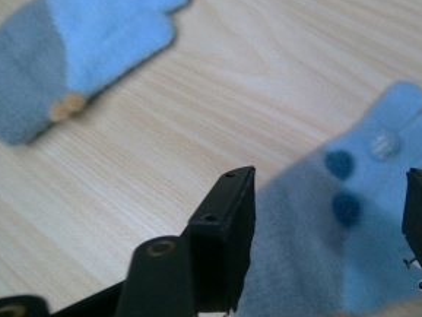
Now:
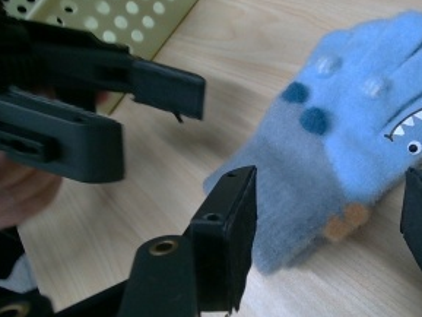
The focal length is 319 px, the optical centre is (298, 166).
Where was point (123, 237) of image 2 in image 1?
out of view
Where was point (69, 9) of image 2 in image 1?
out of view
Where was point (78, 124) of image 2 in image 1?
moved
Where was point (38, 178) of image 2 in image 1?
out of view
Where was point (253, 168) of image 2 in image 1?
on the gripper
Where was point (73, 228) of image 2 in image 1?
out of view
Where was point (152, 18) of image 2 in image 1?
out of view
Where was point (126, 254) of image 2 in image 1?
out of view
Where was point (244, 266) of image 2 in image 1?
on the gripper
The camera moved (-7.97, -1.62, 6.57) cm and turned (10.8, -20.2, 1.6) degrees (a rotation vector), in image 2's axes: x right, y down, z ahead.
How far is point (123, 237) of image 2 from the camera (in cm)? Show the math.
Same point in image 1: out of view, so can't triangulate
Depth by eye ≈ 21.0 cm
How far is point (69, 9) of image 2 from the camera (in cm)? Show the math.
Same point in image 1: out of view, so can't triangulate
Depth by eye ≈ 22.4 cm
